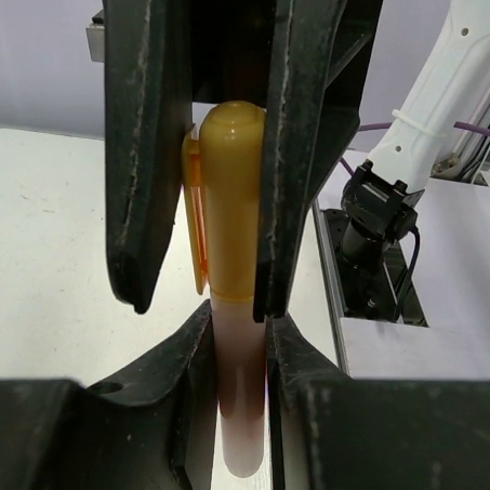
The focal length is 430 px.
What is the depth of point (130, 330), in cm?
45.7
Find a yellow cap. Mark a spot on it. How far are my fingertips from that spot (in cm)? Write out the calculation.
Where the fingertips would meet: at (244, 311), depth ≈ 14.9 cm
Yellow cap: at (221, 162), depth ≈ 8.5 cm
Ahead = object depth - fingertip depth = 8.5 - 14.9 = -6.4 cm
Right of the fingertips ≈ -0.2 cm
Down from the fingertips ≈ -3.7 cm
Straight-line distance = sqrt(ahead^2 + right^2 + down^2) = sqrt((-6.4)^2 + (-0.2)^2 + (-3.7)^2) = 7.4 cm
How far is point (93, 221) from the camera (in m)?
0.561
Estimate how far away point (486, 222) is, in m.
0.736
